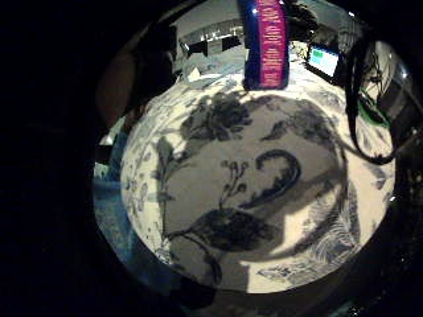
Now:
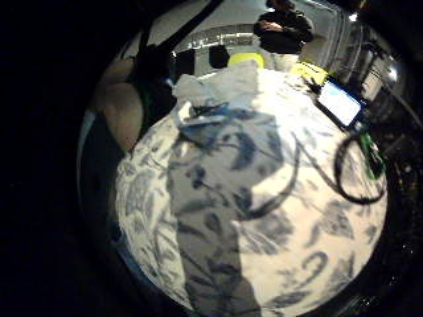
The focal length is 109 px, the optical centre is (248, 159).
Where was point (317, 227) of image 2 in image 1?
[282, 124]
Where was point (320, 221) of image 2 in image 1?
[286, 121]
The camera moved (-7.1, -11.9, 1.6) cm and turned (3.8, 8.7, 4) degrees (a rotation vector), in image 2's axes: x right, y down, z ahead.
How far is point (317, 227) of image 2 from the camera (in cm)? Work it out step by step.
Match in image 1: (282, 124)
Lens distortion: too large to triangulate
Depth ≈ 10.2 cm
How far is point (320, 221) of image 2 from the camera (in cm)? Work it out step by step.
Match in image 1: (286, 121)
Lens distortion: too large to triangulate
Depth ≈ 10.6 cm
